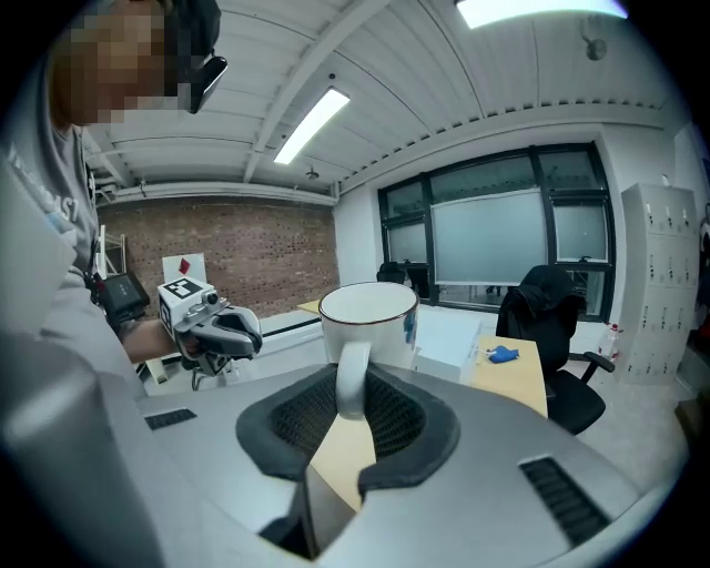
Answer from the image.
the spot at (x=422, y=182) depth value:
8.1ft
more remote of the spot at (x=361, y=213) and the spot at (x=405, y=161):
The spot at (x=361, y=213)
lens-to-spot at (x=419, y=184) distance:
8.5ft
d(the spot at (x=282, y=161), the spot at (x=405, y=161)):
5.9ft
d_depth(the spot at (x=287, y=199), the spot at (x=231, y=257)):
1.4ft
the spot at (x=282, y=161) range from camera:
5.6ft
